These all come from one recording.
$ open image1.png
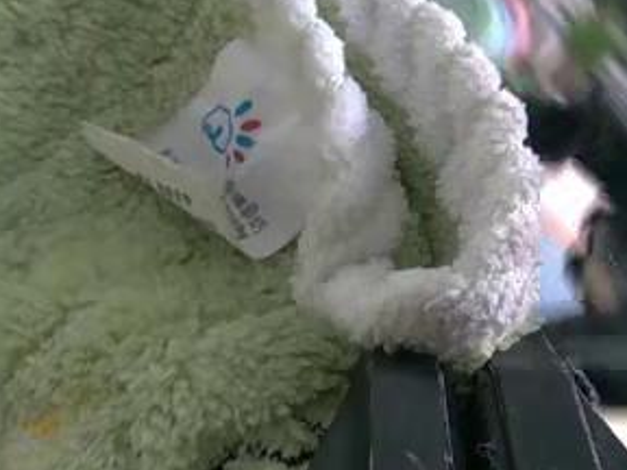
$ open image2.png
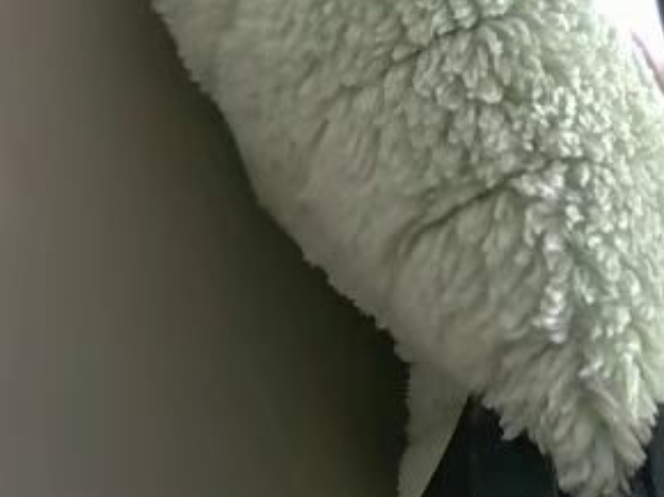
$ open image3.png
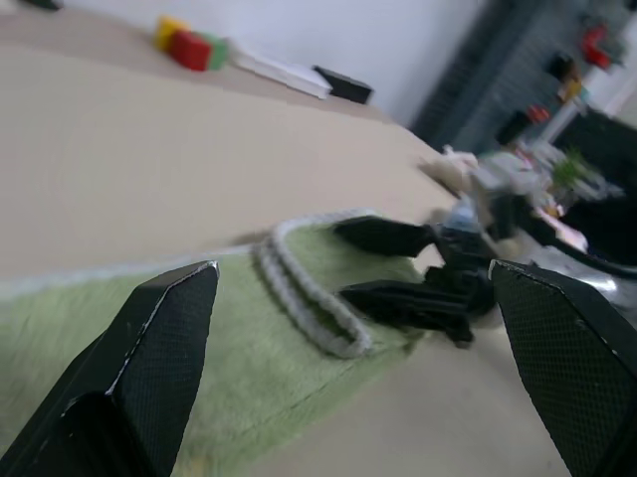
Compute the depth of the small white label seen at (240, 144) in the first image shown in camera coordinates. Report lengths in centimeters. 11.3 centimeters
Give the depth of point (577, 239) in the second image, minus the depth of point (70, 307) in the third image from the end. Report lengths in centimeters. -5.1 centimeters
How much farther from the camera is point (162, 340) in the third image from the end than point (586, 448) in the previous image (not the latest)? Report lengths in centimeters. 4.4 centimeters
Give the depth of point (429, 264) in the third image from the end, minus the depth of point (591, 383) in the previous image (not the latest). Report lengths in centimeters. 2.6 centimeters
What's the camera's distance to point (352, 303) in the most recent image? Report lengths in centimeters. 24.3 centimeters
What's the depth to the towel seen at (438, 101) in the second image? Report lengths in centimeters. 7.1 centimeters
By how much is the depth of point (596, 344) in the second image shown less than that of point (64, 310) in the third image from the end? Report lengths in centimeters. 5.2 centimeters
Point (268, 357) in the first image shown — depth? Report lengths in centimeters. 9.3 centimeters
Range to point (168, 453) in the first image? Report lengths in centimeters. 9.0 centimeters
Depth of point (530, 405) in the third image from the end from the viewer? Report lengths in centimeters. 7.2 centimeters
